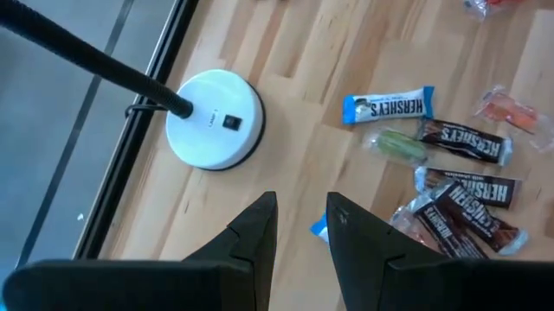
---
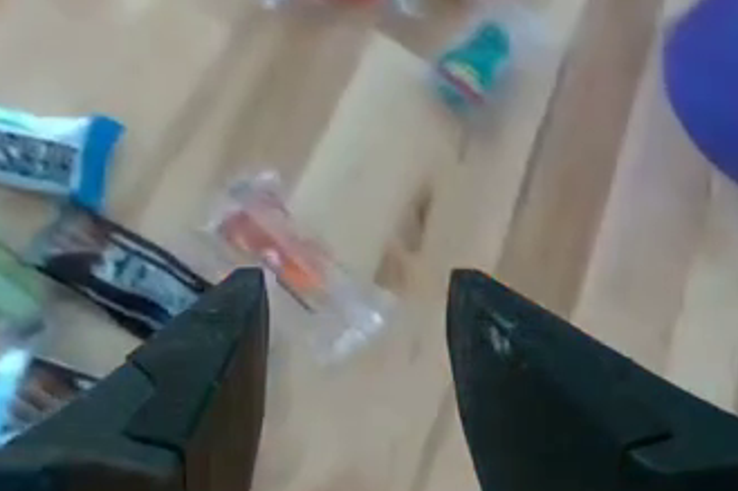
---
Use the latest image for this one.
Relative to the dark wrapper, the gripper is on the right.
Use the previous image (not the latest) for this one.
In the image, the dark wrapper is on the right.
